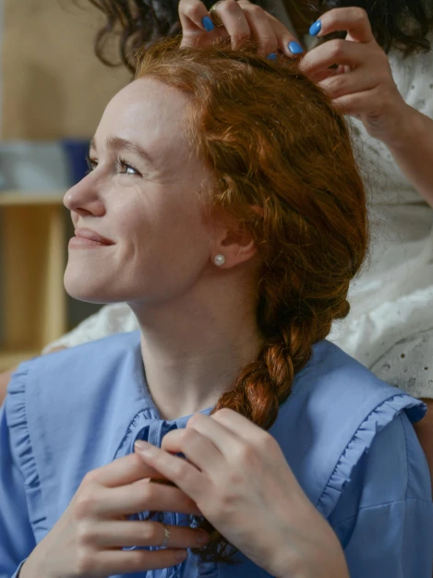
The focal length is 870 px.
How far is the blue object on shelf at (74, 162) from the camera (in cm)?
279.9
